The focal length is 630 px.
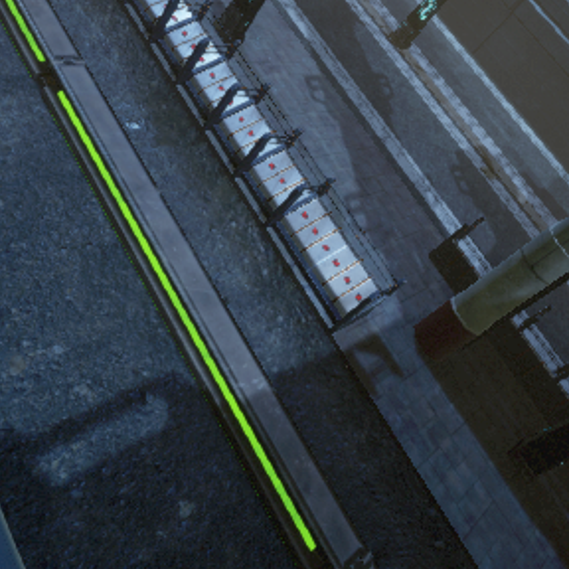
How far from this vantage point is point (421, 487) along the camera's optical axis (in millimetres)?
11037

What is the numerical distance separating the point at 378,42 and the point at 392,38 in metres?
0.89

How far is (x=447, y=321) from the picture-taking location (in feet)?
38.9

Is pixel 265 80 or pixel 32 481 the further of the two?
pixel 265 80

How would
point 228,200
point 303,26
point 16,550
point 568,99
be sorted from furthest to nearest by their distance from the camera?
point 568,99 → point 303,26 → point 228,200 → point 16,550

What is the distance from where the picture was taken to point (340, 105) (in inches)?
621

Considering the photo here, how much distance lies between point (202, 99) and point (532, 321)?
8.21 metres

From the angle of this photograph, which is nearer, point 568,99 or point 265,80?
point 265,80

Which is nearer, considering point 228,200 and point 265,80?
point 228,200

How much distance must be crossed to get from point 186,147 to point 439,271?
6.23 meters

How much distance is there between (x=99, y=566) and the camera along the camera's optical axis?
9.02 metres

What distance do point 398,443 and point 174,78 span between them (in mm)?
8227

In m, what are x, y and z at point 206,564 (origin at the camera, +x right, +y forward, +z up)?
(-0.99, 9.71, -3.69)

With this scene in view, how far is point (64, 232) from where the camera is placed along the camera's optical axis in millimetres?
11052

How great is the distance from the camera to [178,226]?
37.5ft

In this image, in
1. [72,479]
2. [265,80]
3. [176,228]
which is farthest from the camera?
[265,80]

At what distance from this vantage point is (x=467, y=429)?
12.1 m

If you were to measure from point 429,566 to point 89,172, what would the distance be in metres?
8.78

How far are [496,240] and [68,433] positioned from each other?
11.4 m

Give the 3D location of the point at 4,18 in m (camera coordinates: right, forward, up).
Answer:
(-5.56, 12.49, 5.38)

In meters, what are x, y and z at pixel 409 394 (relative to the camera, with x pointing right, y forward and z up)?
(2.32, 11.81, -1.88)

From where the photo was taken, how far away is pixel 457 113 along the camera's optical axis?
1932 centimetres

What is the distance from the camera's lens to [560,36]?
20.3 m
